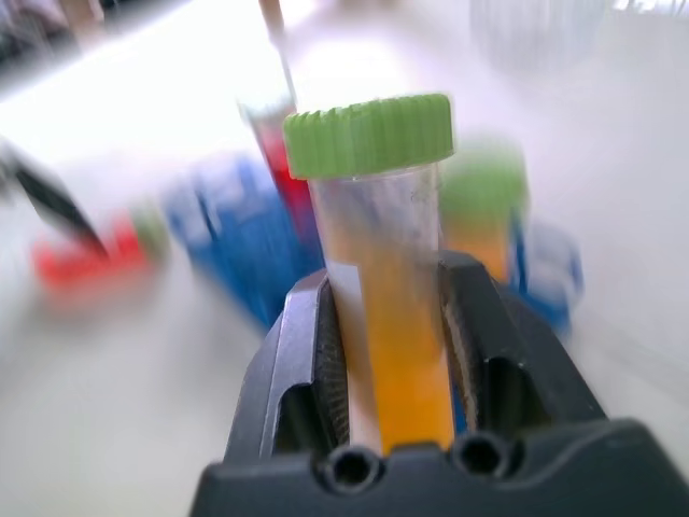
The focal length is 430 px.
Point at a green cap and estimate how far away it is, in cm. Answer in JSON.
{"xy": [371, 137], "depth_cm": 7.0}
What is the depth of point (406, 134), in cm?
7.1
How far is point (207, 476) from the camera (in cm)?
5.4
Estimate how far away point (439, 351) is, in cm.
9.1
